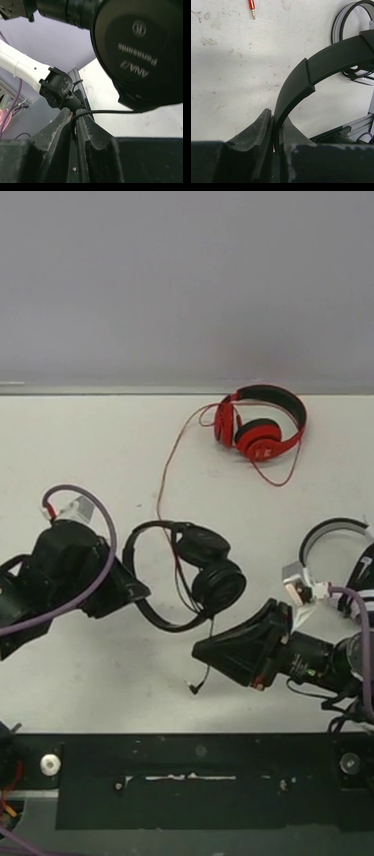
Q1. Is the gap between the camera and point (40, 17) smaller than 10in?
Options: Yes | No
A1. No

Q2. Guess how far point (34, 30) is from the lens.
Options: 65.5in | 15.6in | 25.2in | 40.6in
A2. 25.2in

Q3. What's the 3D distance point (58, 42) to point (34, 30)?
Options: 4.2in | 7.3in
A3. 4.2in

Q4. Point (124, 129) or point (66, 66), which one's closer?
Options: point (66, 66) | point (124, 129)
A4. point (124, 129)

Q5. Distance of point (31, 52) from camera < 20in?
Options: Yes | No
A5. No

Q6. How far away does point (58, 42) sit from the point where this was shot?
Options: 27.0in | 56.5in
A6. 27.0in

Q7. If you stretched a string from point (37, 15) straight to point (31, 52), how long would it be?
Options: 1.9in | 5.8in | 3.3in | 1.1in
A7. 5.8in

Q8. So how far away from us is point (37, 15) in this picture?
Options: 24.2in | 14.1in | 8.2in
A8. 24.2in

